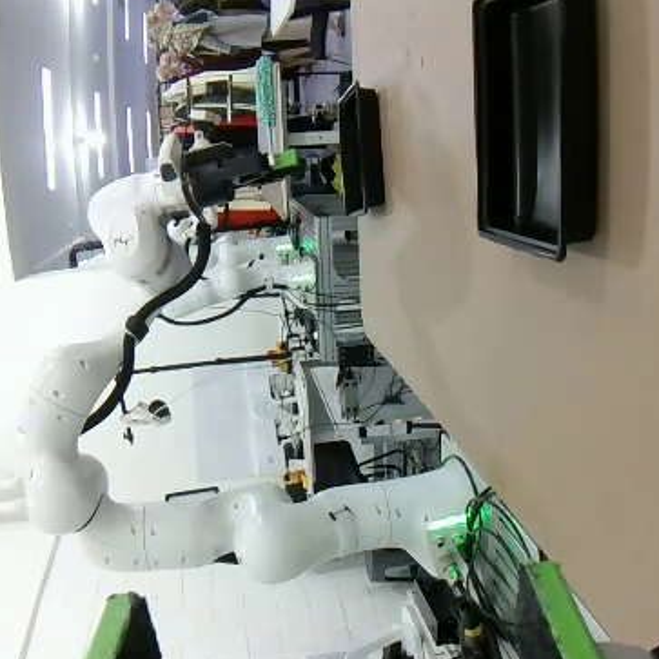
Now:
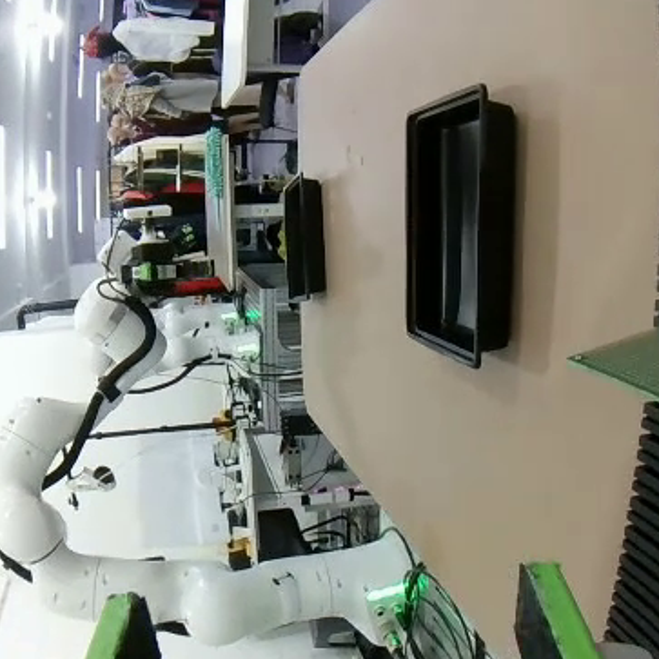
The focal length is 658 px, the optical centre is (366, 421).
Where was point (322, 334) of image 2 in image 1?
[382, 250]
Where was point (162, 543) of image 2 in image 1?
[216, 476]
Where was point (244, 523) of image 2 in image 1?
[300, 456]
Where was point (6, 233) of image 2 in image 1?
[55, 174]
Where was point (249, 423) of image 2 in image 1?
[305, 355]
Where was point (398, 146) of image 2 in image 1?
[463, 38]
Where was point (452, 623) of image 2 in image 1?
[516, 555]
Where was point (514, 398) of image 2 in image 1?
[600, 296]
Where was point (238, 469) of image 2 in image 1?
[294, 401]
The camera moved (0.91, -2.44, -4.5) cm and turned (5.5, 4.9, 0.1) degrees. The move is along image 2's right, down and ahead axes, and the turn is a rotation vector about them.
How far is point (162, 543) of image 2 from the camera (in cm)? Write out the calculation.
Same point in image 1: (216, 476)
Lens distortion: too large to triangulate
Depth by eye: about 262.9 cm
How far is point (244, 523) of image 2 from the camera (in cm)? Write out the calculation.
Same point in image 1: (300, 456)
Lens distortion: small
With the camera's turn undone = (300, 456) rotated by (-5.5, -4.9, -0.1) degrees = (242, 521)
Disparity in x = 242 - 244 = -2 px, too small to triangulate
Depth by eye: about 276.4 cm
